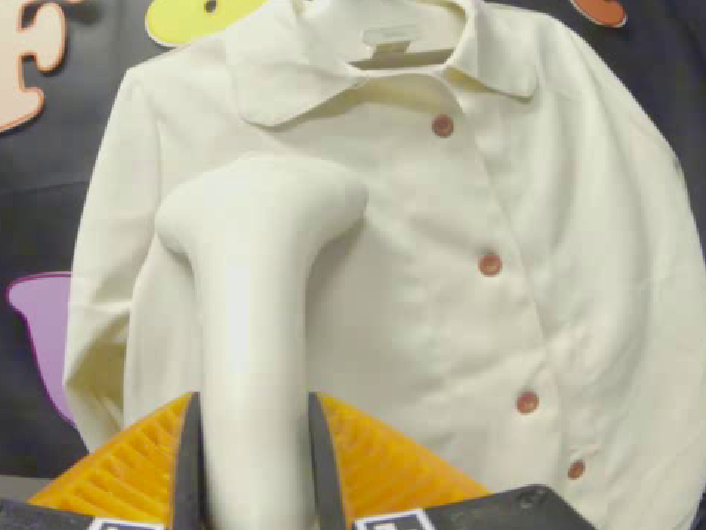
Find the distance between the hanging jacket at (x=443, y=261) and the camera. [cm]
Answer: I'd estimate 27.5 centimetres.
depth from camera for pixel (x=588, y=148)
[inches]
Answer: Around 12.8 inches.
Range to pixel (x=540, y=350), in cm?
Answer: Close to 27.5 centimetres.
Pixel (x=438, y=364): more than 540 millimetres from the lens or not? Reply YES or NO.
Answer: NO
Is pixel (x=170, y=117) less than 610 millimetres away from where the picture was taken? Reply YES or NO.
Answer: YES
